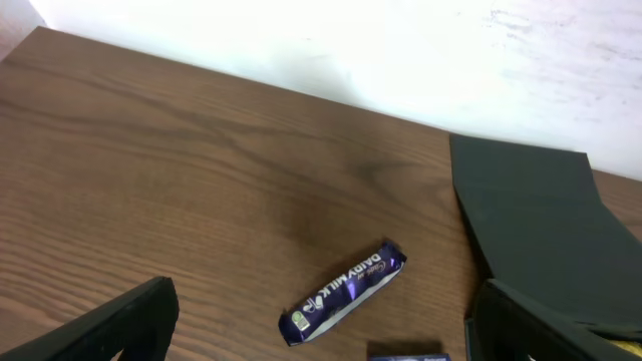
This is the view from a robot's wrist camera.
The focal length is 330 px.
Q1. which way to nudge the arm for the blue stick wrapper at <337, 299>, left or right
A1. Right

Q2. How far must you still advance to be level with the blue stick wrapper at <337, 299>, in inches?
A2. ~6 inches

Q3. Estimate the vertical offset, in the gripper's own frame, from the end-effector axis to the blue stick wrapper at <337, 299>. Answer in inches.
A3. 7 inches down

